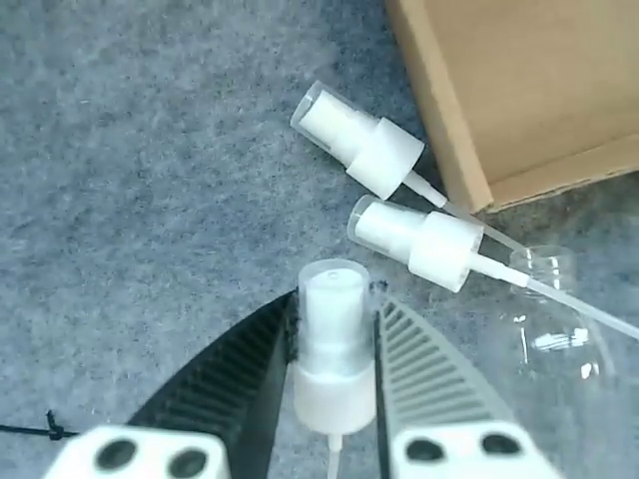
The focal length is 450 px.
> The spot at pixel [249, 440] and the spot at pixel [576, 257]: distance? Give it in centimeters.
About 13.2 centimetres
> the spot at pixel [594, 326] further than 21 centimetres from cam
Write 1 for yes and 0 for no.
0
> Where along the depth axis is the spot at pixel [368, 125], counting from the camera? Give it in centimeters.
About 14.3 centimetres
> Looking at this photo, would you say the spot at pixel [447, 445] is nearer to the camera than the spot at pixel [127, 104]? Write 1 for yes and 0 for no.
1
